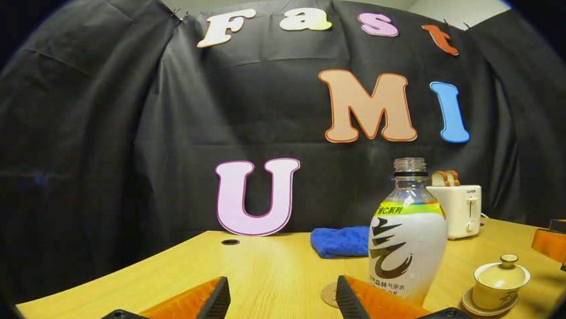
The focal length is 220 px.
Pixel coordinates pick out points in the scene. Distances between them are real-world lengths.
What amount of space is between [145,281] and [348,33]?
1.18 meters

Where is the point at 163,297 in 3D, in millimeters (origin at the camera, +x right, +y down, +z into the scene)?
(-184, 227, 218)

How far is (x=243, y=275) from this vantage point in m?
0.33

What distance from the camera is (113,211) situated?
577 millimetres

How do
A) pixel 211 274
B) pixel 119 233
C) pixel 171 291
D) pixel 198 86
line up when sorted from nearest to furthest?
pixel 171 291 → pixel 211 274 → pixel 119 233 → pixel 198 86

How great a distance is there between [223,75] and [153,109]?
12.72 inches

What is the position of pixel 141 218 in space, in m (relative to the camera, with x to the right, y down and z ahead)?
(-0.556, 0.241, 0.668)

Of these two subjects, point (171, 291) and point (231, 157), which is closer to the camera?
point (171, 291)

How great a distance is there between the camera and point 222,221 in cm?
68.4

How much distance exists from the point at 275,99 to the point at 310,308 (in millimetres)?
723

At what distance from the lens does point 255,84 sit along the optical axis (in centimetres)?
78.2

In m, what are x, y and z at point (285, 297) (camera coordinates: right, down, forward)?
(0.003, 0.227, 0.250)

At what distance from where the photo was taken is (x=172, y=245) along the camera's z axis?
65.4 cm

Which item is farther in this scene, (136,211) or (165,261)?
(136,211)

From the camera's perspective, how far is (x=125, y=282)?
0.777 ft

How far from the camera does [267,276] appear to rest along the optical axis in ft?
1.09

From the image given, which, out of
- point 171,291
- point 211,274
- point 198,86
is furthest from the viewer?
point 198,86

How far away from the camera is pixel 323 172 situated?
700 mm

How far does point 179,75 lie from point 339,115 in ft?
2.32

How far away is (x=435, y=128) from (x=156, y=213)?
44.69 inches

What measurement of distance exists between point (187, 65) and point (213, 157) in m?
0.52

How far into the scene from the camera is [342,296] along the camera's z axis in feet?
0.36

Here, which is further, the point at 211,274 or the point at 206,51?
the point at 206,51
